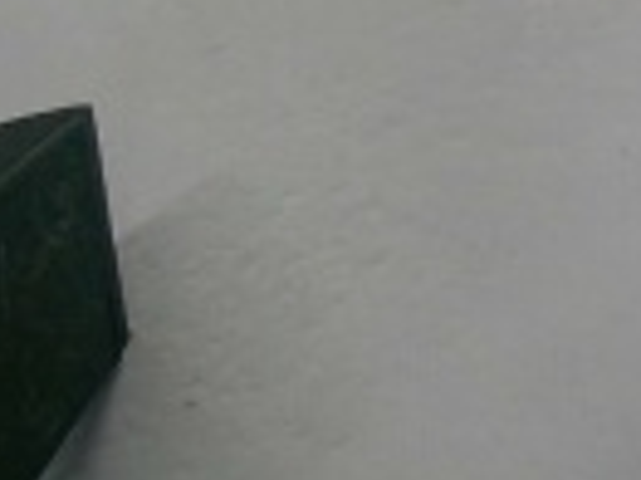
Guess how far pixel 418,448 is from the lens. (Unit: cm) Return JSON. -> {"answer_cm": 9.6}
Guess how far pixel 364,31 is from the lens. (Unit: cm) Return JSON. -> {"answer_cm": 11.3}
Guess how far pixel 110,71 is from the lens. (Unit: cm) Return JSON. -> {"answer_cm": 11.5}
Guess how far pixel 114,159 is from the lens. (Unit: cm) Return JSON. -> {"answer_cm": 11.2}
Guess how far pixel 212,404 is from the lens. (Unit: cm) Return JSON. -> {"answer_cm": 10.0}
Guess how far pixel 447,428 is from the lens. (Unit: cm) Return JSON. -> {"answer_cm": 9.6}
